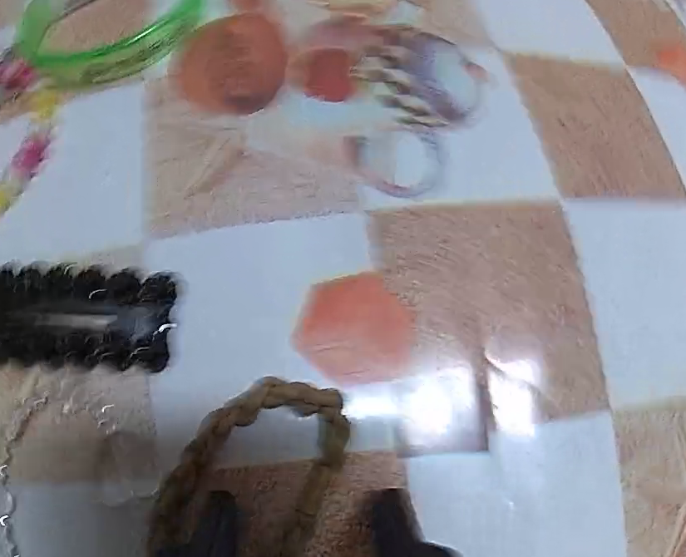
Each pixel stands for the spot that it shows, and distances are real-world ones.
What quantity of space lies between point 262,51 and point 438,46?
63 millimetres

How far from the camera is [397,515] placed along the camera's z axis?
0.335ft

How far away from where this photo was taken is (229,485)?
12.0 centimetres

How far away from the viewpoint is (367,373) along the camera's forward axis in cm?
13.2

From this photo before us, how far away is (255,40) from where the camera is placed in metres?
0.173

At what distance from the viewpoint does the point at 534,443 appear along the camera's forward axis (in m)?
0.128

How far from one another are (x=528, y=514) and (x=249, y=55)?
0.172 m

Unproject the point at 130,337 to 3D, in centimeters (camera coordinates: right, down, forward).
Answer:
(-5.7, 1.4, 12.9)

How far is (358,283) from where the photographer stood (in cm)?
14.1

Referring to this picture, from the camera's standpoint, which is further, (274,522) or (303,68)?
(303,68)

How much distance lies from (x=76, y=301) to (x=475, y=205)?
0.119 m

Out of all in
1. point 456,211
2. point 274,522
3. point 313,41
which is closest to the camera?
point 274,522

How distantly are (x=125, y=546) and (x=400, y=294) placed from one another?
10.1cm

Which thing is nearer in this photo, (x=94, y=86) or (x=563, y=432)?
(x=563, y=432)

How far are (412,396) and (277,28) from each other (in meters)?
0.139

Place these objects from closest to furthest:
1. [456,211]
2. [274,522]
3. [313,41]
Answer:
1. [274,522]
2. [456,211]
3. [313,41]

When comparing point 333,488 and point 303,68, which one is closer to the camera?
point 333,488

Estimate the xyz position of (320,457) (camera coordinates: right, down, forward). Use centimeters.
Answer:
(-0.5, 4.5, 12.4)

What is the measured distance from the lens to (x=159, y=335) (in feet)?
0.424

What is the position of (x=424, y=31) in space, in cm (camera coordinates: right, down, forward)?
(3.2, -9.6, 17.8)

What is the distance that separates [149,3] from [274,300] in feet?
0.472

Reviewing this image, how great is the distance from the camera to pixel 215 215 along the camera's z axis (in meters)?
0.146

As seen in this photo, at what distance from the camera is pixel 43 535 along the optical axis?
11.1 centimetres
